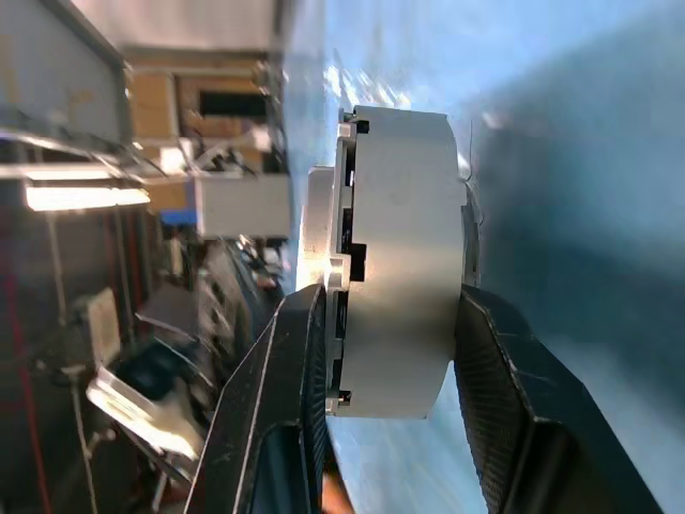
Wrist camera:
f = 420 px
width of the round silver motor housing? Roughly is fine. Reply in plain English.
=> Width-wise, the round silver motor housing comes in at 38 millimeters.
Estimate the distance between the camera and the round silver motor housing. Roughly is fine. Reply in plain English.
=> Seen from the camera, the round silver motor housing lies at a depth of 87 millimeters.
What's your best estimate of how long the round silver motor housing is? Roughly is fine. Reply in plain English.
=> The longest visible dimension of the round silver motor housing is 78 millimeters.
